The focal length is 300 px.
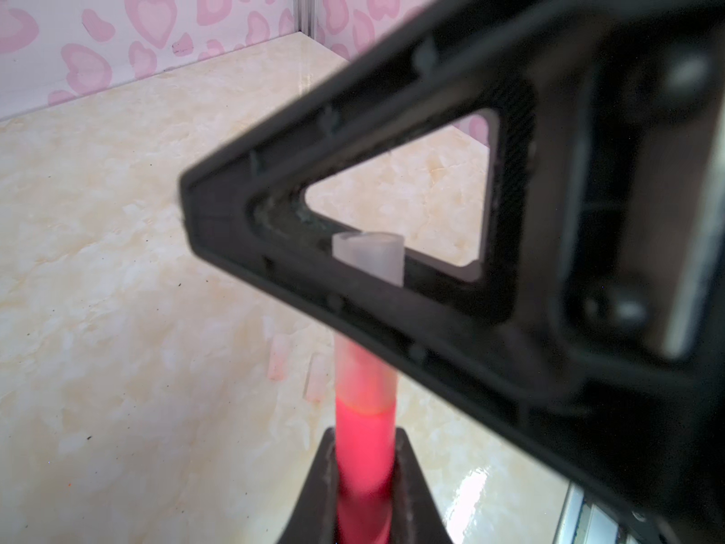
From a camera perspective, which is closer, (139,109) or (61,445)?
(61,445)

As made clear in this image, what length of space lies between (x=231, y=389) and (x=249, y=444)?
45 millimetres

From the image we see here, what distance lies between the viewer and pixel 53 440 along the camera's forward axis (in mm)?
221

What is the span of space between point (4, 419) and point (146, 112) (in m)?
0.370

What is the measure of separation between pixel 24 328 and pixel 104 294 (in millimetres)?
58

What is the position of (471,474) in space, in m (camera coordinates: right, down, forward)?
(0.090, 0.157, 0.252)

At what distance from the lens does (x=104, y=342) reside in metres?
0.261

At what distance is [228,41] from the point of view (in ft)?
1.859

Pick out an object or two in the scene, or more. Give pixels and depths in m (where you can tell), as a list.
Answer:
- pink pen [364,426]: 0.068 m
- clear cap [365,376]

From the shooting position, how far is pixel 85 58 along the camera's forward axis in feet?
1.408

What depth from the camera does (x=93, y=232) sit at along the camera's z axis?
314mm

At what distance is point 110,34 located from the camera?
17.15 inches

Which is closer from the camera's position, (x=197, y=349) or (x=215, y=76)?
(x=197, y=349)

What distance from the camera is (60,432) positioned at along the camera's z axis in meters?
0.224

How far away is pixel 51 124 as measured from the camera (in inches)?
15.12

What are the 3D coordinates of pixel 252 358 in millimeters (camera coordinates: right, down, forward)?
(-98, 73, 273)

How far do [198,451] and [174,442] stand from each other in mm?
19
